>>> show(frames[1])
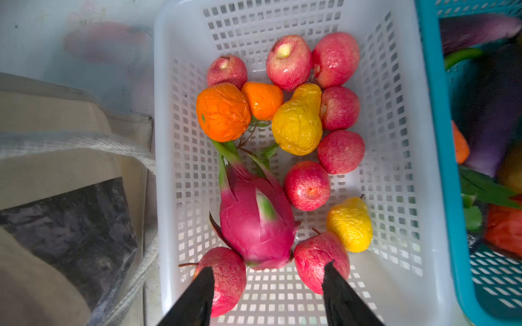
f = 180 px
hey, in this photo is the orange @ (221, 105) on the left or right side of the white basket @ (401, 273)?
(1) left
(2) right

1

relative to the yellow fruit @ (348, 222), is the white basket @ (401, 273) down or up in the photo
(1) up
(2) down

2

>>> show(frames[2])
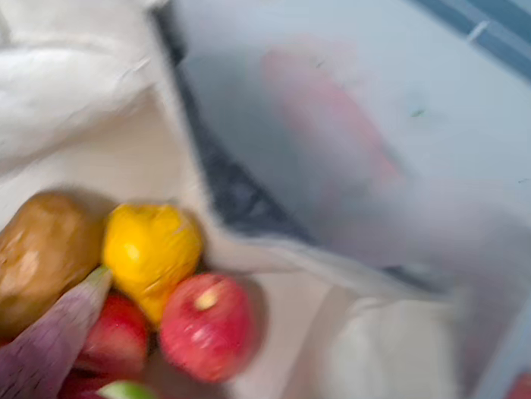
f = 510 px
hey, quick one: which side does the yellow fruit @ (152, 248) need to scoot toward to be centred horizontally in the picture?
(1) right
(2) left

1

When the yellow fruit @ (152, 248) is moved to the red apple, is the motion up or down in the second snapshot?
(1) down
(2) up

1

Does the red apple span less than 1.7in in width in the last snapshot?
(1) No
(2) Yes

1

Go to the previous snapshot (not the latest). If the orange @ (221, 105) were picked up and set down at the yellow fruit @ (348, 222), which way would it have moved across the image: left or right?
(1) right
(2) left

1

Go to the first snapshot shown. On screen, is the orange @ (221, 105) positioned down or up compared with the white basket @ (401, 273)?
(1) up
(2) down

1

